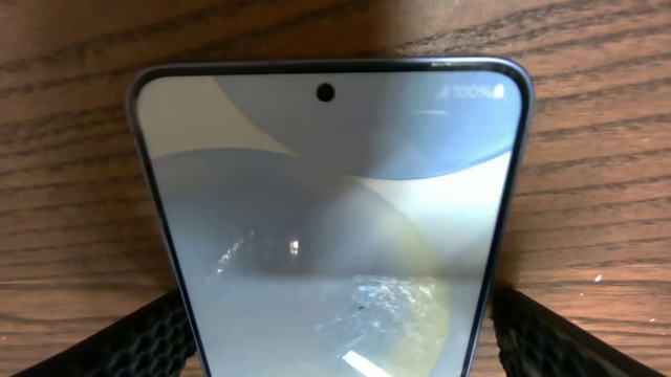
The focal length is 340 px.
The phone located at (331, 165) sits 45 mm from the gripper's fingertips.
